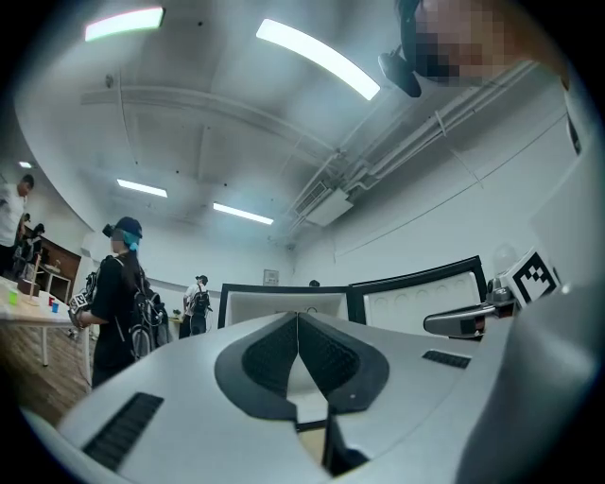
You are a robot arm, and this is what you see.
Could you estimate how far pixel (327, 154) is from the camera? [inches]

roughly 90.3 in

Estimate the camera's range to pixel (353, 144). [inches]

roughly 81.7 in

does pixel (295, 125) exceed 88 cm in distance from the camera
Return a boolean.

true

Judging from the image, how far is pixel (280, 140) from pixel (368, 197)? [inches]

roughly 74.0 in

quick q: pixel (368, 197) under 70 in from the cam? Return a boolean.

false

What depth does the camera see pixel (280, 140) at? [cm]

roughly 190.3 cm

